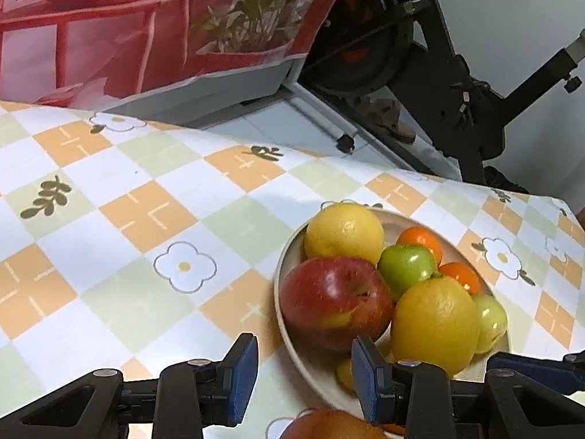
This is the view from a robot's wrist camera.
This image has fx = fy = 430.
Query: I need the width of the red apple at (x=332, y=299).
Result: 2.6 inches
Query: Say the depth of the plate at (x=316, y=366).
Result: 10.1 inches
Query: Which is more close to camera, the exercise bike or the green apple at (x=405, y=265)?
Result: the green apple
